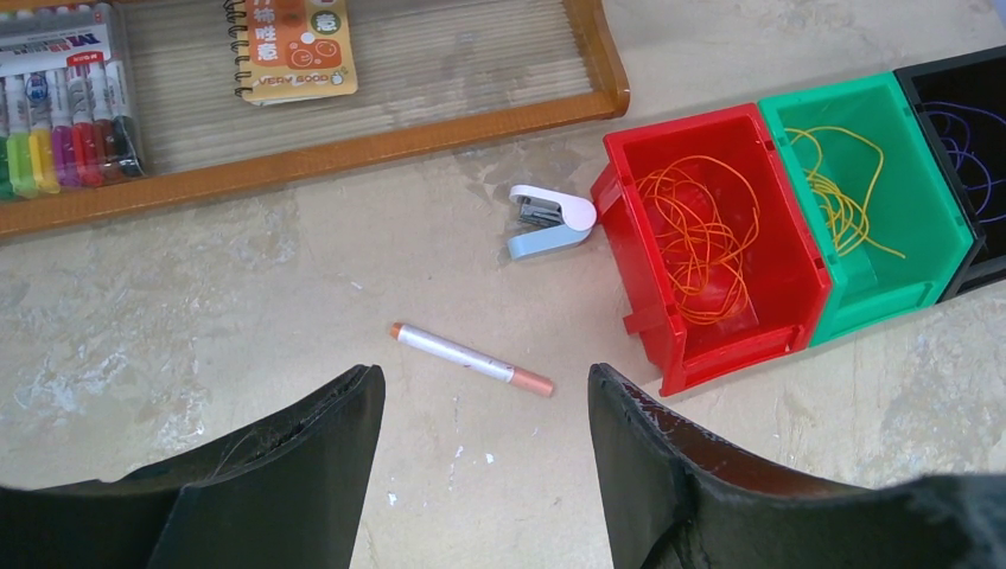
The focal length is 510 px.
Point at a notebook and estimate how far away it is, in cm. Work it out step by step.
Location: (291, 48)
Edge pixels: (237, 54), (349, 40)
Apparent span = sqrt((349 - 237)**2 + (54 - 40)**2) = 113 px
True span ~ 8.0 cm
Distance from the camera = focal length * true span / apparent span = 510 * 8.0 / 113 = 36.1 cm
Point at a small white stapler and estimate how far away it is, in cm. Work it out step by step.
Location: (560, 212)
Edge pixels: (522, 222), (593, 225)
Apparent span = sqrt((593 - 522)**2 + (225 - 222)**2) = 71 px
True span ~ 5.6 cm
Distance from the camera = focal length * true span / apparent span = 510 * 5.6 / 71 = 40.2 cm
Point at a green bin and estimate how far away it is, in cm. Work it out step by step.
Location: (874, 277)
Edge pixels: (847, 82), (897, 315)
Apparent span = sqrt((897 - 847)**2 + (315 - 82)**2) = 238 px
True span ~ 18.2 cm
Distance from the camera = focal length * true span / apparent span = 510 * 18.2 / 238 = 39.0 cm
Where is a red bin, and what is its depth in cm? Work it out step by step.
Location: (700, 350)
Edge pixels: (665, 123), (749, 365)
Apparent span = sqrt((749 - 665)**2 + (365 - 123)**2) = 256 px
True span ~ 18.1 cm
Distance from the camera = focal length * true span / apparent span = 510 * 18.1 / 256 = 36.1 cm
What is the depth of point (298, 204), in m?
0.380
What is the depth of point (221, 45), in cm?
39.2
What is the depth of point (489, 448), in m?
0.363
